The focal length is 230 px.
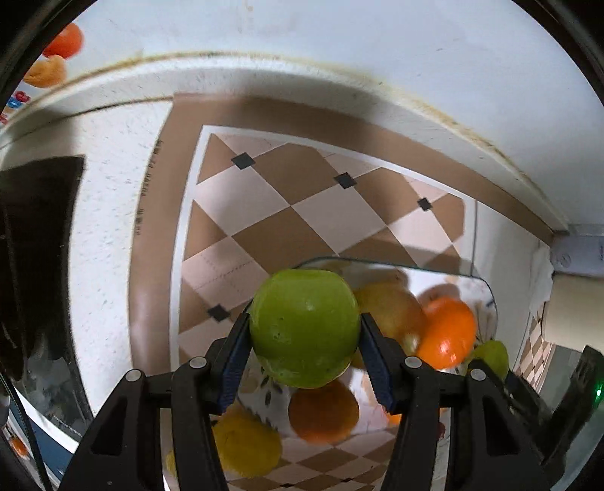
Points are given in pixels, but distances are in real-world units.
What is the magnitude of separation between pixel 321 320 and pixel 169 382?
0.07m

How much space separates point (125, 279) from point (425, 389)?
0.684 feet

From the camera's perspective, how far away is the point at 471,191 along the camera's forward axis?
205mm

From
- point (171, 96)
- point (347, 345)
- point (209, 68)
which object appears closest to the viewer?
point (347, 345)

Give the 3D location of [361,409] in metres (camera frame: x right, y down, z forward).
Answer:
(0.054, 0.144, 0.177)

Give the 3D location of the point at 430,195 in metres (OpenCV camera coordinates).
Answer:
(0.122, -0.058, 0.194)

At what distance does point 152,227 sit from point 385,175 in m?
0.20

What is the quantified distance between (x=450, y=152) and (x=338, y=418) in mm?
257

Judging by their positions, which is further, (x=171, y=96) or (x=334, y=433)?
(x=171, y=96)

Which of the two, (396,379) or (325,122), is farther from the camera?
(325,122)

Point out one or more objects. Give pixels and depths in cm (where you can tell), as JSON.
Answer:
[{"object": "glass plate", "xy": [446, 278]}, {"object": "lemon", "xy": [245, 445], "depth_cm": 12.5}, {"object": "white wall", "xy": [339, 34]}, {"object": "green apple", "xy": [305, 326], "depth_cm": 8.9}, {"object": "yellowish fruit", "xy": [390, 309], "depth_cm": 12.7}]

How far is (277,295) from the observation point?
0.10 meters

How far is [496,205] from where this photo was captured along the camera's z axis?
21.5 centimetres

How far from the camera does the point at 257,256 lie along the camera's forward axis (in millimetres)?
168

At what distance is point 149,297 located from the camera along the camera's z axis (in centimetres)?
15.4

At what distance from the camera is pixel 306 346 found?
0.09m

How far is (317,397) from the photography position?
0.442 ft

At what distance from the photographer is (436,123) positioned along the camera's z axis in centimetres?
14.9
